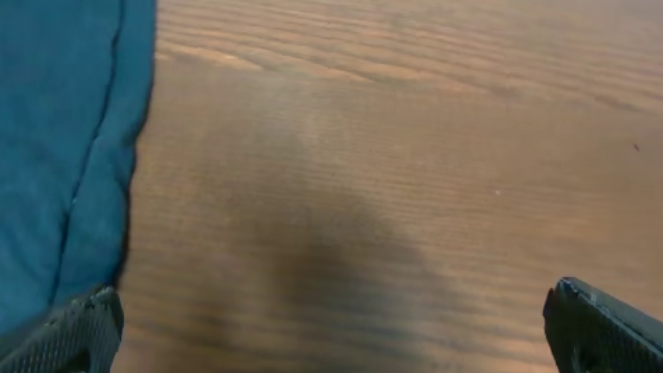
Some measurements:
Operator: How far in front of the tool tip does the navy cloth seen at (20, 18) sit along the tool axis, ignoring sideways offset?
a) 0.15 meters
b) 0.23 meters
Robot: b
Operator: how far sideways is the navy cloth from the tool tip
a) right by 0.21 meters
b) left by 0.21 meters
Robot: b
